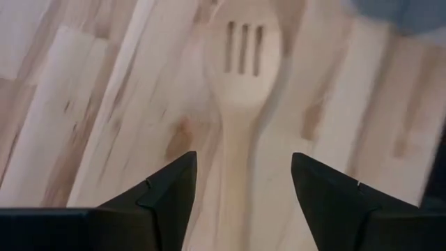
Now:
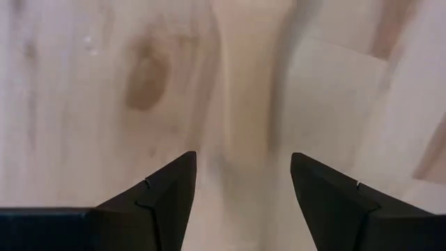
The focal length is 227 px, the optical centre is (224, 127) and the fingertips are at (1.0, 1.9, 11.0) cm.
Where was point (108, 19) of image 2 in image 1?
[163, 111]
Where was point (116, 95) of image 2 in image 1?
[160, 151]
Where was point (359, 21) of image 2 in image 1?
[294, 120]
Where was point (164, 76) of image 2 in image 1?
[189, 142]
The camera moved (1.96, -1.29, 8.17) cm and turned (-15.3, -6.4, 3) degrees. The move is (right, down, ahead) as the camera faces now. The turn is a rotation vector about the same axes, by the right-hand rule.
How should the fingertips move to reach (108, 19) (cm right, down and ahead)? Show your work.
Same point in image 1: (163, 111)
Lens distortion: small
Corrected for the turn = (163, 111) rotated by (15.3, 6.4, -3) degrees = (185, 51)
Shift in x = 185 - 108 = 77 px
Pixels from centre = 185 - 224 = -39 px
Depth = (focal length * move right - pixels from centre * move ahead) / shift = (227 * 1.96 - (-39) * 8.17) / 77 = (444.92 - (-318.63)) / 77 = 763.55 / 77 = 9.9 cm
Right of the camera ≈ -5.2 cm
Down from the camera ≈ -4.8 cm
From the fingertips = (right, down, depth) - fingertips = (-5.2, -4.8, 9.9) - (1.0, 1.9, 11.0) = (-6.2, -6.7, -1.1) cm
Would the fingertips close on that exact spot? no
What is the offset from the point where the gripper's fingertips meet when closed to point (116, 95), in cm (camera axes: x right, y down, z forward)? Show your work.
Same point in image 1: (160, 151)
Lens distortion: small
Corrected for the turn = (160, 151) rotated by (15.3, 6.4, -3) degrees = (186, 93)
Shift in x = 186 - 116 = 70 px
Pixels from centre = 186 - 224 = -38 px
Depth = (focal length * move right - pixels from centre * move ahead) / shift = (227 * 1.96 - (-38) * 8.17) / 70 = (444.92 - (-310.46)) / 70 = 755.38 / 70 = 10.8 cm
Right of the camera = (x - centre x) * depth / focal length = (116 - 224) * 10.8 / 227 = -5.1 cm
Down from the camera = (y - centre y) * depth / focal length = (95 - 127) * 10.8 / 227 = -1.5 cm
From the fingertips = (right, down, depth) - fingertips = (-5.1, -1.5, 10.8) - (1.0, 1.9, 11.0) = (-6.1, -3.4, -0.2) cm
Would the fingertips close on that exact spot? no
